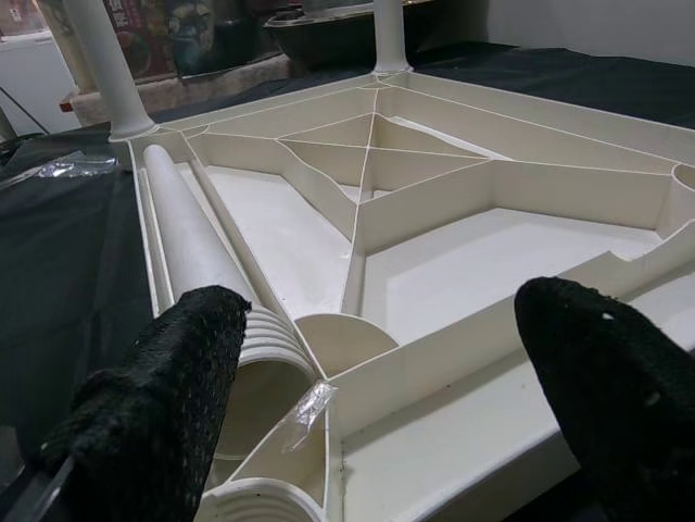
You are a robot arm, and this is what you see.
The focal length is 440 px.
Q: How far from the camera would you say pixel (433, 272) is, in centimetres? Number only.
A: 24.5
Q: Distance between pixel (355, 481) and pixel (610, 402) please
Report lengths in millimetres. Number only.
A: 85
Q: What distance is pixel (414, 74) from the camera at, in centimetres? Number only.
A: 55.1
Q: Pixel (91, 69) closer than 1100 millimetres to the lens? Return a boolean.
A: True
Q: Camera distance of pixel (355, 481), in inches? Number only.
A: 5.1
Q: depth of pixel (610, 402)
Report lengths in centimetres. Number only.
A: 6.9
